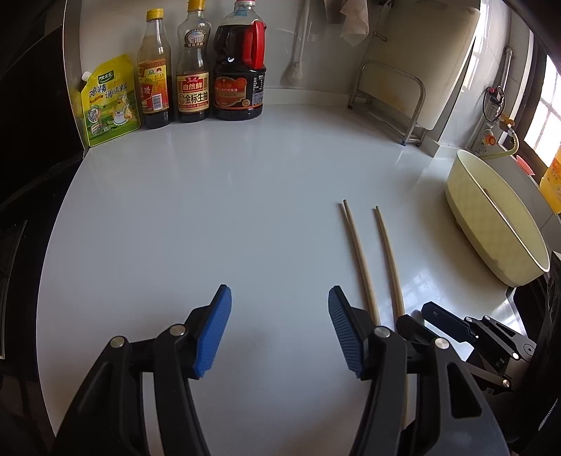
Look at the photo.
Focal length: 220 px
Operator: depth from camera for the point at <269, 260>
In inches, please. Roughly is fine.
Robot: 7
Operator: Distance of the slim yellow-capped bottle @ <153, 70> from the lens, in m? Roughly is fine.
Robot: 0.23
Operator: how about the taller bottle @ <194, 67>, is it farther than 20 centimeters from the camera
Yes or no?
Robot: Yes.
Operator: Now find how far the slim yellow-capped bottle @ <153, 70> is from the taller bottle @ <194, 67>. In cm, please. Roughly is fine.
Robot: 7
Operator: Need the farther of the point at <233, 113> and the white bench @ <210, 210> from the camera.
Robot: point at <233, 113>
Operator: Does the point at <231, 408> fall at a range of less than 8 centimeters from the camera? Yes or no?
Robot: No.
